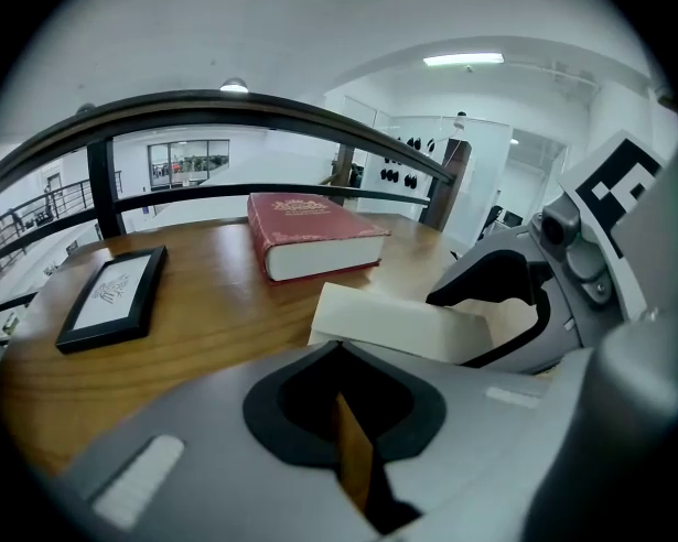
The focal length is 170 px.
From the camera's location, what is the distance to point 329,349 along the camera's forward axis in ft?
0.319

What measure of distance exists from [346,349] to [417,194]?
142.98 inches

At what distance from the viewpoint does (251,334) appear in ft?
0.396

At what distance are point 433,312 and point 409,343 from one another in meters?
0.041

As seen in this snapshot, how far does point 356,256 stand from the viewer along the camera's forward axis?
0.219 meters

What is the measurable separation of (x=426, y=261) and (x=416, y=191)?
3397mm

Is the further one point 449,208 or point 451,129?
point 451,129

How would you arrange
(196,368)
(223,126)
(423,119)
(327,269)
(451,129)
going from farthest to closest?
(423,119) → (451,129) → (223,126) → (327,269) → (196,368)

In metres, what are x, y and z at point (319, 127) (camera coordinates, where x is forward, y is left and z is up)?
(0.354, 0.052, 0.383)

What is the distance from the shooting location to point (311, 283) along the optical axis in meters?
0.188

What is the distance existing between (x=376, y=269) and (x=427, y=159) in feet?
2.481

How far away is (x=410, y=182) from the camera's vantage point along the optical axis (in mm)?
3004

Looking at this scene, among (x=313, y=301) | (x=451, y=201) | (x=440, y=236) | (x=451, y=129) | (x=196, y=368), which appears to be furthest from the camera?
(x=451, y=129)

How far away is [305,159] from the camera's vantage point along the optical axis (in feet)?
5.819

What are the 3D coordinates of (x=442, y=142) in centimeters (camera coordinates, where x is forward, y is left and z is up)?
(229.0, -192.4, 235.3)

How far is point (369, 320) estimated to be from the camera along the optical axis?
13.4 cm

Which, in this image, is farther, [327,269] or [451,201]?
[451,201]

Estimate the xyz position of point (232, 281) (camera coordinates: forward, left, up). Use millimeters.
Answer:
(164, 117, -12)

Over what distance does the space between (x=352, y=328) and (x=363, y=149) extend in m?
0.574

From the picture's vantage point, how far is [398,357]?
84 millimetres

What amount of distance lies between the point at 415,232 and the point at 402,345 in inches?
15.80

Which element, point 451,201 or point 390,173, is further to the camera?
point 390,173

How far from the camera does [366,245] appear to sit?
0.217m
